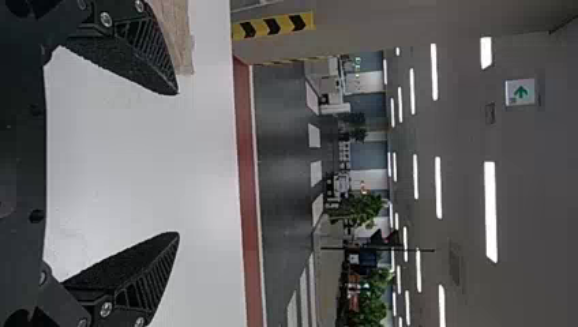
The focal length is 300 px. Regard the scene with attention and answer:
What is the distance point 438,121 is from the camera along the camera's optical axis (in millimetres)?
5969

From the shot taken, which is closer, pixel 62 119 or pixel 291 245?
pixel 62 119

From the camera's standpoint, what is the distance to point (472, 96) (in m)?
4.172

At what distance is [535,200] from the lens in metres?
2.773

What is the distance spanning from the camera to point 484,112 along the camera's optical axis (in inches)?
147.27

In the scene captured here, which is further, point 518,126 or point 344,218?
point 344,218

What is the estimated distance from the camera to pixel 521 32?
2423 millimetres

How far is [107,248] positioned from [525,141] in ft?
11.843

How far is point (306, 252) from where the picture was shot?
18.903 ft

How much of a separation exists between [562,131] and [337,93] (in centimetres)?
690.8

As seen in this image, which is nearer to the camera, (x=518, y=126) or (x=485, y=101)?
(x=518, y=126)

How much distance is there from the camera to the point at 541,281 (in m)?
2.732

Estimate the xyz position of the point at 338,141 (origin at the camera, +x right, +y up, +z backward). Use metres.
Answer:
(1.730, 0.811, -11.317)

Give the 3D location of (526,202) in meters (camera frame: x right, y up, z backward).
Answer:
(2.318, -0.398, -2.910)

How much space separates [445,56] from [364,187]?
6.438m

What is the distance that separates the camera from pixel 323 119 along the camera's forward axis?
9.357 meters

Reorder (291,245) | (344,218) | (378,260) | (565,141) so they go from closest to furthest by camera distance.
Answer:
(565,141) → (291,245) → (344,218) → (378,260)

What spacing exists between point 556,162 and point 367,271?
34.013ft

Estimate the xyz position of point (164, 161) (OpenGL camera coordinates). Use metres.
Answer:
(-0.181, 0.001, -0.414)

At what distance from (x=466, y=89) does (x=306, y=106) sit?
3.162 m

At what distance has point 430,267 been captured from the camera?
7.110 m

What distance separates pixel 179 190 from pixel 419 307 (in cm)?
921.8

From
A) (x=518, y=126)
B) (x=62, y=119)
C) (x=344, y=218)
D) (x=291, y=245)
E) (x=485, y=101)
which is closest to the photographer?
(x=62, y=119)
